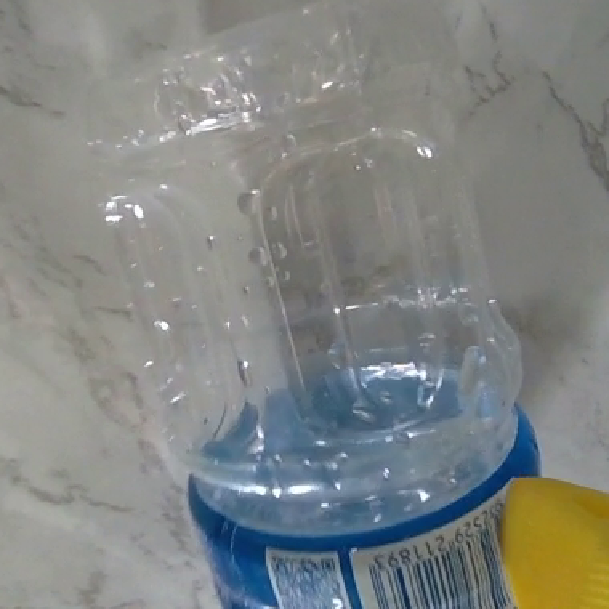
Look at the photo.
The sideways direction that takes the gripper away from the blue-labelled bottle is left.
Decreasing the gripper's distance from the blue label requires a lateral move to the right.
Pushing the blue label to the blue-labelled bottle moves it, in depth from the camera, farther
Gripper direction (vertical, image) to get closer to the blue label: down.
